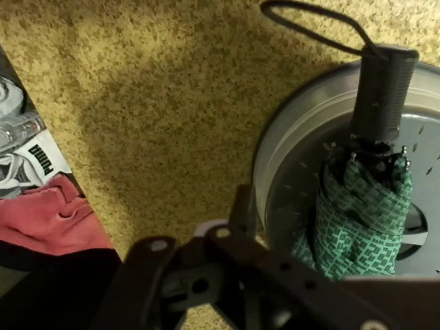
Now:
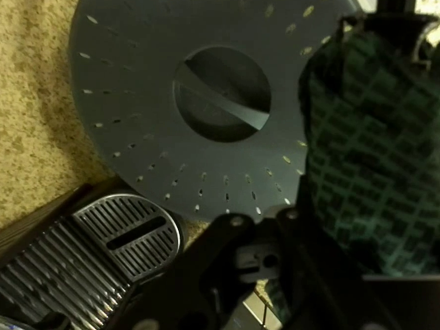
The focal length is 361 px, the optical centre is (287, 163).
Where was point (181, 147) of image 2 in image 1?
hidden
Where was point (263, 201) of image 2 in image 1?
hidden
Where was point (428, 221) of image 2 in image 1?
on the gripper
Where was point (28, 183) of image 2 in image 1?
hidden
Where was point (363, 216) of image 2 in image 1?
moved
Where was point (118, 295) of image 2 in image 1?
out of view
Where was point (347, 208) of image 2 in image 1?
moved
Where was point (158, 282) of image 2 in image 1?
on the gripper
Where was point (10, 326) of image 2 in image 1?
out of view
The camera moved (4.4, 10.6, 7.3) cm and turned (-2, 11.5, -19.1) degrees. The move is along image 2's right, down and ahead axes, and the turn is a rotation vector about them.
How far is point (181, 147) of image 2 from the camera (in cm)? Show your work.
Match in image 1: hidden, so can't triangulate
Depth ≈ 26.1 cm
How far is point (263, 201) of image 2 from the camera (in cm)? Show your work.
Match in image 1: hidden, so can't triangulate
Depth ≈ 27.7 cm
